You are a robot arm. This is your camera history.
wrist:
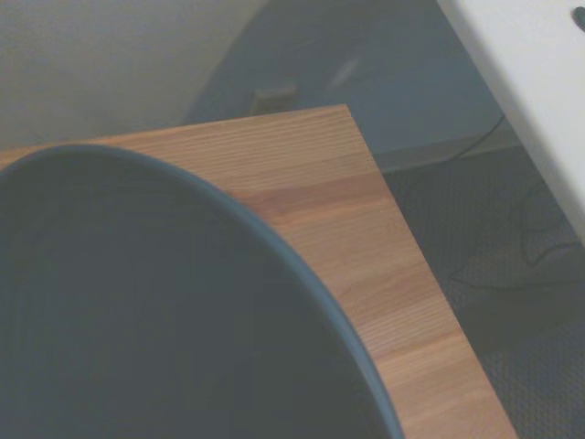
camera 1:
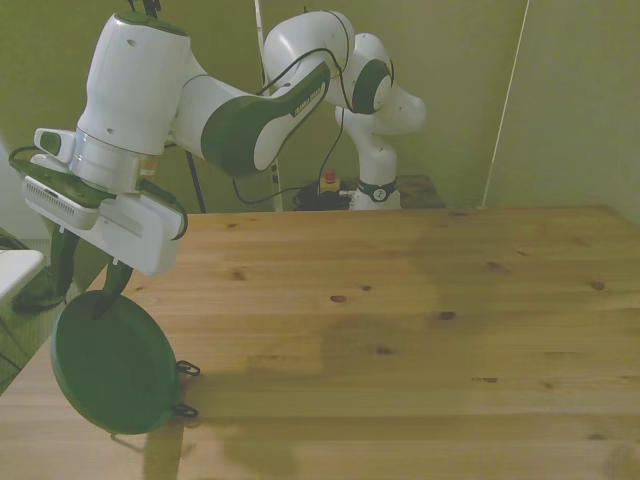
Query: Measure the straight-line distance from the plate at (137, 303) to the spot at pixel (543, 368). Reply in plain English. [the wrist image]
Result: Taking depth into account, the plate at (137, 303) and the spot at pixel (543, 368) are 1.286 m apart.
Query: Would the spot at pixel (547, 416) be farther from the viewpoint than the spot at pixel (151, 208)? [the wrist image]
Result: yes
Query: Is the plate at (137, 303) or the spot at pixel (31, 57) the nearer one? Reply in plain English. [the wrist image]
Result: Between the spot at pixel (31, 57) and the plate at (137, 303), the nearer to the camera turns out to be the plate at (137, 303).
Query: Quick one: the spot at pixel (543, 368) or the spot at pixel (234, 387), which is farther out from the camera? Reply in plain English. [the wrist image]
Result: Of the spot at pixel (234, 387) and the spot at pixel (543, 368), the one sitting further away is the spot at pixel (543, 368).
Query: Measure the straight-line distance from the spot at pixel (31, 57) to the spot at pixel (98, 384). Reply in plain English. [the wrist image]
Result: The distance of the spot at pixel (31, 57) from the spot at pixel (98, 384) is about 0.563 m.
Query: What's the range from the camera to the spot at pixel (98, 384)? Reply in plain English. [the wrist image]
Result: The estimated depth of the spot at pixel (98, 384) from the camera is 0.204 m.
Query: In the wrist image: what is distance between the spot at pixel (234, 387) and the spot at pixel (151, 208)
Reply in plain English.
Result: In the real scene, the spot at pixel (234, 387) and the spot at pixel (151, 208) are separated by 0.060 m, point to point.
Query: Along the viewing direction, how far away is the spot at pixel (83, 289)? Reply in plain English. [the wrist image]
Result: From the lens, the spot at pixel (83, 289) is about 0.198 m away.
